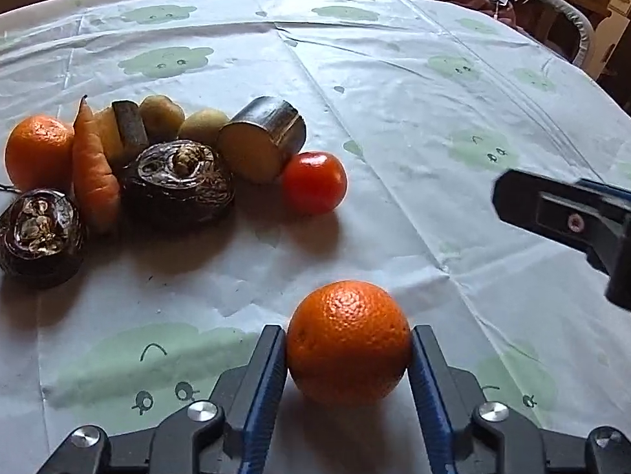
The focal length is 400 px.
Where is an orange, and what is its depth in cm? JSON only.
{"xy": [349, 343], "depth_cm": 10.4}
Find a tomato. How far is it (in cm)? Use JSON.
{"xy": [313, 179], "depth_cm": 16.6}
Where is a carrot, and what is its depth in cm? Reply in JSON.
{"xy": [97, 194], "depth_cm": 13.4}
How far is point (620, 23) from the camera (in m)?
1.447
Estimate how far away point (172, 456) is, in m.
0.061
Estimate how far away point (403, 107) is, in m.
0.257
